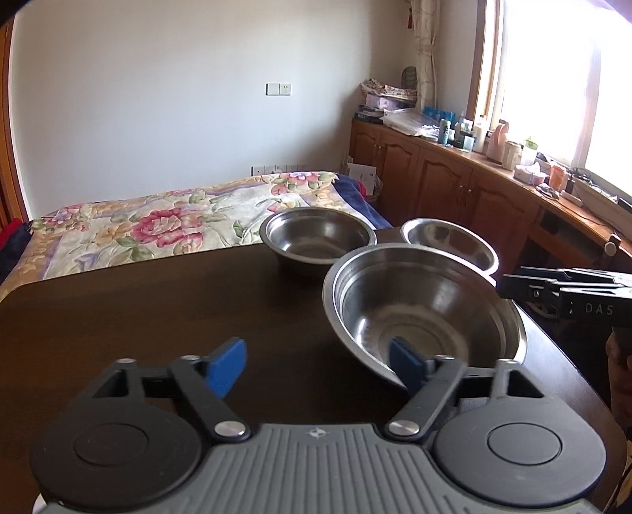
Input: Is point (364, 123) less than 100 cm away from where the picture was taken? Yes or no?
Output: No.
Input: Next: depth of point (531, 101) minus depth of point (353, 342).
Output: Around 96.1 cm.
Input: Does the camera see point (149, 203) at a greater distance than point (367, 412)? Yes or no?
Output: Yes.
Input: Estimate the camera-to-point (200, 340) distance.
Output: Around 23.6 cm.
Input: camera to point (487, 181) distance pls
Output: Around 111.3 cm.
